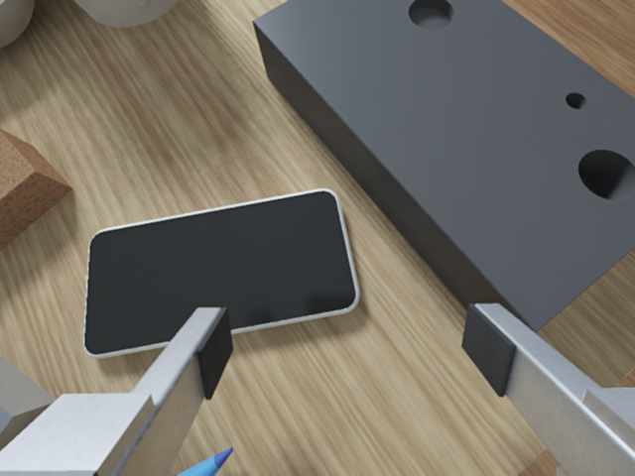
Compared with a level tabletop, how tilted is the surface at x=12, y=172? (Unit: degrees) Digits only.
0
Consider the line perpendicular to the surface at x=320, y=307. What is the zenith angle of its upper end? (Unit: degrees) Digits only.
1
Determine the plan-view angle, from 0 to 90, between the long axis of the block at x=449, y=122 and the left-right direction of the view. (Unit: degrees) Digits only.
54
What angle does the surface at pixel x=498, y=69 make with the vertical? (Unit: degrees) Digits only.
90
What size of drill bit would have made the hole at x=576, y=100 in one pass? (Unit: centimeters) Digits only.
0.9
